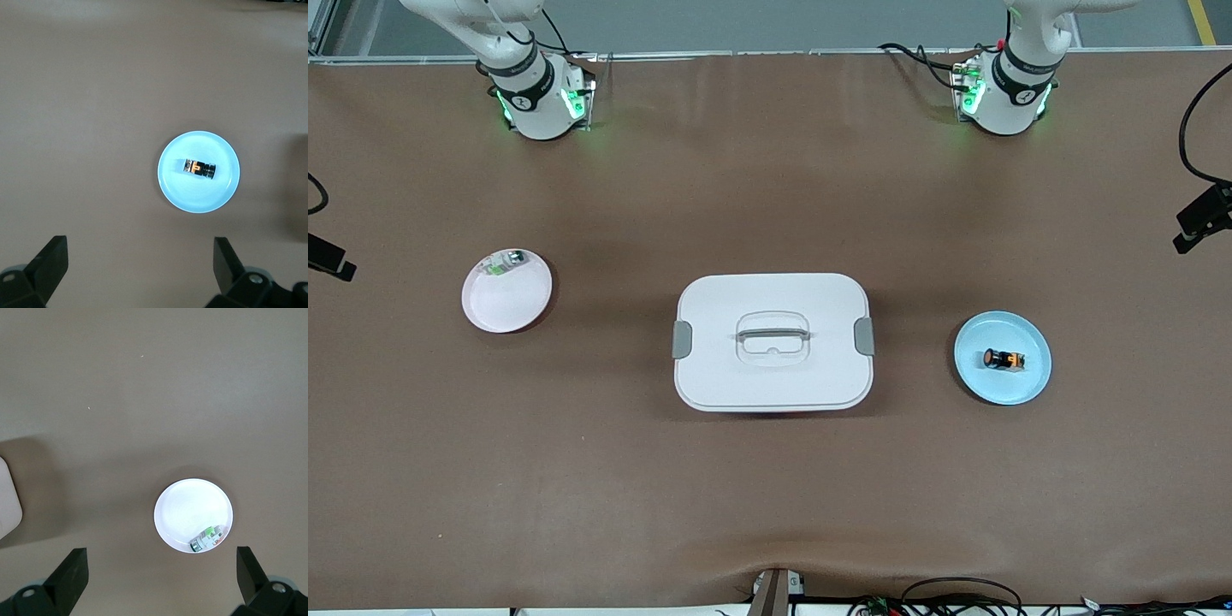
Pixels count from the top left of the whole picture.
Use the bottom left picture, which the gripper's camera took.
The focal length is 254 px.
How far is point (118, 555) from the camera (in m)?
0.632
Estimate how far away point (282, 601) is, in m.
0.096
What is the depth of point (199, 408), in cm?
57.0
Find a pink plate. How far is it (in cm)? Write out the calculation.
Location: (180, 514)
Endpoints: (166, 488), (220, 542)
Apparent size = sqrt((220 - 166)^2 + (542 - 488)^2) = 76 px
Real size: about 18.0 cm
Depth = focal length * real size / apparent size = 254 * 18.0 / 76 = 60.2 cm
